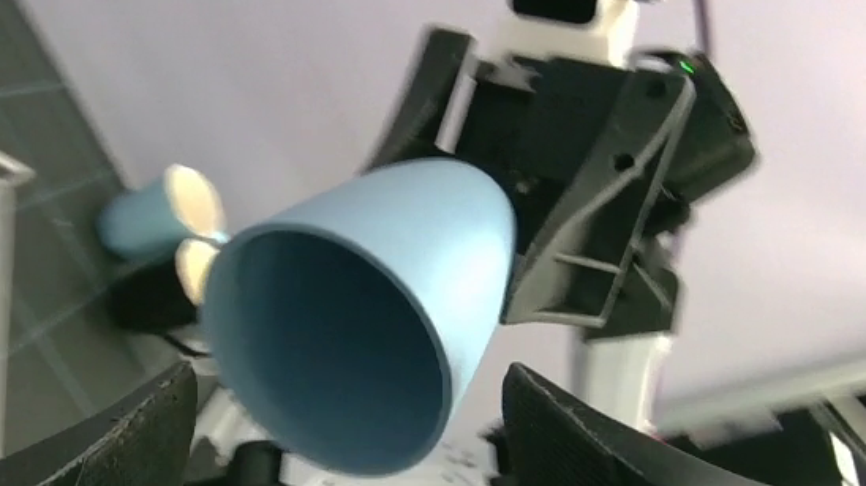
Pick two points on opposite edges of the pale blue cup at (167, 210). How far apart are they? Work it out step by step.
Physical size: about 14.0 cm
Endpoints: (96, 228), (219, 198)
Size in the image = sqrt((219 - 96)^2 + (228 - 198)^2) = 127 px
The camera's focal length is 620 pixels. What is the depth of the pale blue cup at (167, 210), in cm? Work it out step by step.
Distance = focal length * physical size / size in the image = 620 * 14.0 / 127 = 68.3 cm
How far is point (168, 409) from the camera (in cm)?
12.2
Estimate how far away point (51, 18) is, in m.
0.723
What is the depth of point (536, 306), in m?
0.214
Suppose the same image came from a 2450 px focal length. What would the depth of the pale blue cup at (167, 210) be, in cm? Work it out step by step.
Distance = focal length * physical size / size in the image = 2450 * 14.0 / 127 = 270.1 cm
